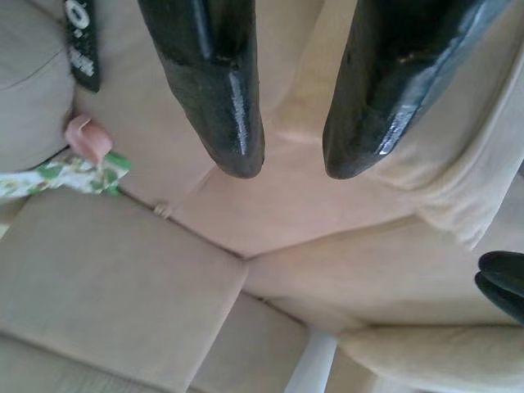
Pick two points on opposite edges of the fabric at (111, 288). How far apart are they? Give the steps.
True span ≈ 41.1 cm
Endpoints: (85, 361), (142, 207)
Span in pixels = √((142 − 85)² + (361 − 207)²) = 164 px
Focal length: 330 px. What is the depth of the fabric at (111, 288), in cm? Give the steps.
Distance from the camera = focal length × true span ÷ span in pixels = 330 × 41.1 ÷ 164 = 82.7 cm
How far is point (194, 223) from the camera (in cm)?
85.4
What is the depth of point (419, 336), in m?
0.869
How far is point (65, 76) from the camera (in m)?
0.461
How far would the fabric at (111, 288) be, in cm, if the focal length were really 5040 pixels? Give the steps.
Distance from the camera = focal length × true span ÷ span in pixels = 5040 × 41.1 ÷ 164 = 1263.1 cm
